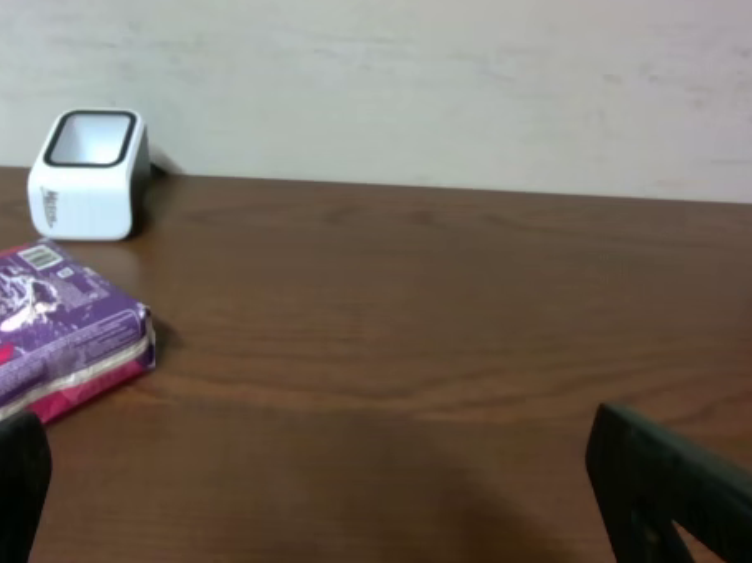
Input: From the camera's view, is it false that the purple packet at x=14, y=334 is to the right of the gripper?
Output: yes
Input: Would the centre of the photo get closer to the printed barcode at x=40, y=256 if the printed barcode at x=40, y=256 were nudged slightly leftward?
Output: no
